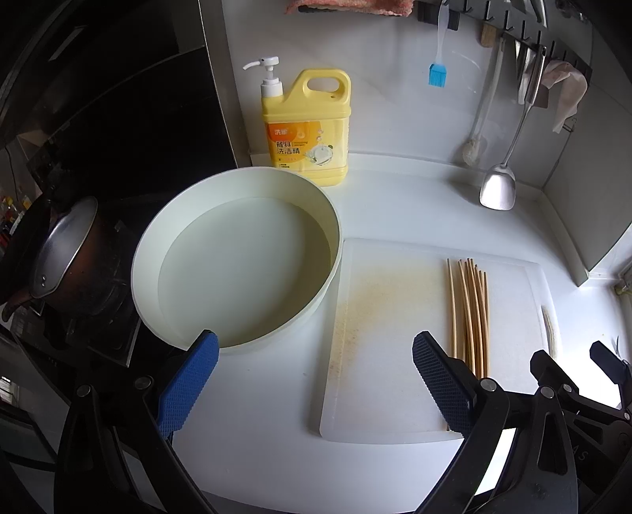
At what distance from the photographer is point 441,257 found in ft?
1.087

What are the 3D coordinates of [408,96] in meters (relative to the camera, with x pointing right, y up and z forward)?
(0.166, 0.303, 0.338)

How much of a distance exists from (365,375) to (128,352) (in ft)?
1.130

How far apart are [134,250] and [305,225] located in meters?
0.302

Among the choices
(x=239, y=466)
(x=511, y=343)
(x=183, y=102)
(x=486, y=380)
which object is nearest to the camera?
(x=486, y=380)

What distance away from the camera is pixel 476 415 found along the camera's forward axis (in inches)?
2.11

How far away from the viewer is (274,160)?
38.9 cm

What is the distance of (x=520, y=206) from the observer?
1.376ft

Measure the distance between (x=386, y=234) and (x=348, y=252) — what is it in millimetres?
77

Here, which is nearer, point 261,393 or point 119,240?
point 261,393

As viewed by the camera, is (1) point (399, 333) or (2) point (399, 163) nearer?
(1) point (399, 333)

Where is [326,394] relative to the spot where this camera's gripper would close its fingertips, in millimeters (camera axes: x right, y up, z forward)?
(11, -109, 110)

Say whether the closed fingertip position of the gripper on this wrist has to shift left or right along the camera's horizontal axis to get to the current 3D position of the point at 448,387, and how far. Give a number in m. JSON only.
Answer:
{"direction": "right", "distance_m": 0.049}

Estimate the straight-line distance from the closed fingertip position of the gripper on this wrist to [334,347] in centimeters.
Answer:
15.3

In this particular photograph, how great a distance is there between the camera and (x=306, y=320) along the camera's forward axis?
273 millimetres

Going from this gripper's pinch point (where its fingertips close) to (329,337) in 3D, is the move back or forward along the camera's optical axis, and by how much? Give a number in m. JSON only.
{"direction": "forward", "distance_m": 0.152}

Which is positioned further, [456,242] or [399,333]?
[456,242]

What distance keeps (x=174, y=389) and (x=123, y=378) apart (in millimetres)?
331

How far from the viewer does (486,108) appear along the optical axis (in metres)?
0.307

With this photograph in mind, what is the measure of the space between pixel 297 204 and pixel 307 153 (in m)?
0.089

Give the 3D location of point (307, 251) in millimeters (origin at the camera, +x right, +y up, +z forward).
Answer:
(-12, 18, 333)

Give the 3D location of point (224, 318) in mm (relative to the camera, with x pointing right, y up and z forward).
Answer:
(-114, -66, 281)

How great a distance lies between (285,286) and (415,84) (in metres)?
0.406

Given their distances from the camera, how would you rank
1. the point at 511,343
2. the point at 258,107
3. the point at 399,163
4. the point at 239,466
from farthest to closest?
the point at 399,163
the point at 258,107
the point at 511,343
the point at 239,466

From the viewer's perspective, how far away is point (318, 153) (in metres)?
0.373

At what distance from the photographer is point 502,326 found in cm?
26.2

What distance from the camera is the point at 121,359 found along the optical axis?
263mm
